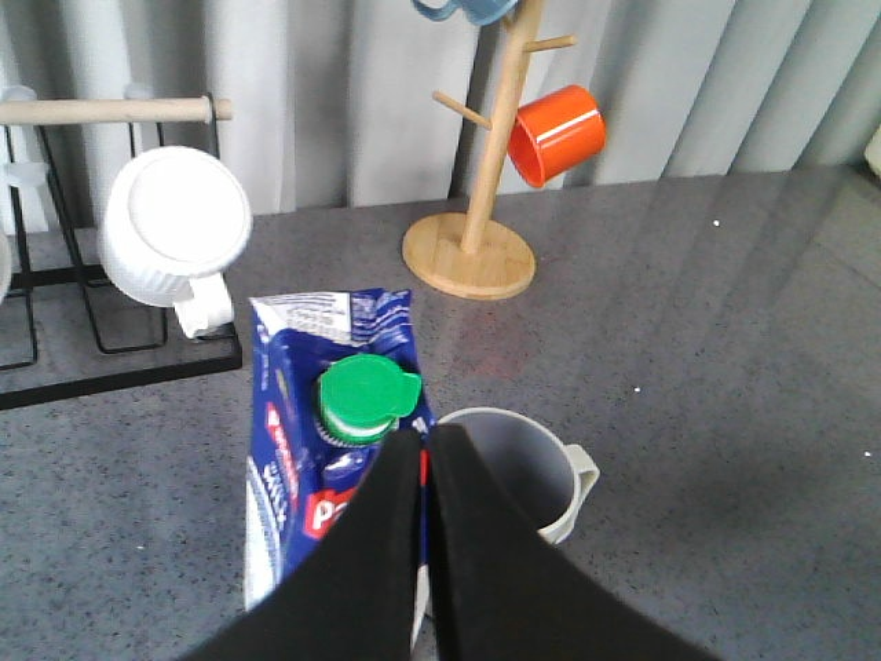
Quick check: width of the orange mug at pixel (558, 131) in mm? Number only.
86
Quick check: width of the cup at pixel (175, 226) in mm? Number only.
82
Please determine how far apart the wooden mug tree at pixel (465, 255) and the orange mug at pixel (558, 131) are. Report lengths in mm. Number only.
144
